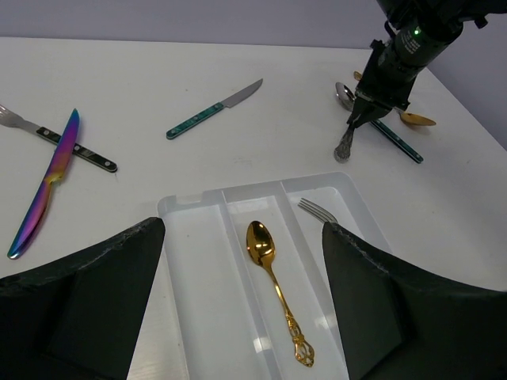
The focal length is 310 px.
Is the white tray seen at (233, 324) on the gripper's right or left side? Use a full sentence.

To reach the white tray seen at (233, 324), the hand has to go left.

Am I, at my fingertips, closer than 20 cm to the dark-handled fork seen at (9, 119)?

no

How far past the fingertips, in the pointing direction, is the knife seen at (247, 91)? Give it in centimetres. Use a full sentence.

The fingertips would come level with the knife seen at (247, 91) after a forward move of 40.9 cm.

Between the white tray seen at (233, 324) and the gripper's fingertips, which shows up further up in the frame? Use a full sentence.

The gripper's fingertips are further up in the frame.

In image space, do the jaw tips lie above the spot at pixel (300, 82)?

No.

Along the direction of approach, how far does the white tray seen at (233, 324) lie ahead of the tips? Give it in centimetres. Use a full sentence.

The axial distance from the jaws to the white tray seen at (233, 324) is 1.6 cm.

